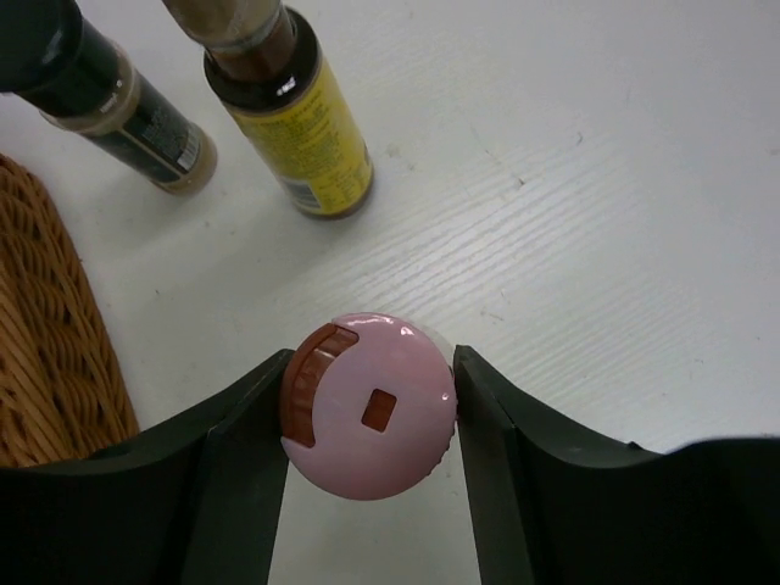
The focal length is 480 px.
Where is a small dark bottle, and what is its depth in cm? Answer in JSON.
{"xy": [269, 73], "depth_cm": 13.7}
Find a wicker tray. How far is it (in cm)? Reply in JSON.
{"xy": [66, 408], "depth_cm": 19.5}
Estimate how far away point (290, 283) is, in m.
0.242
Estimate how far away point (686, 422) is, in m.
0.213
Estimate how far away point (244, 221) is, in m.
0.250
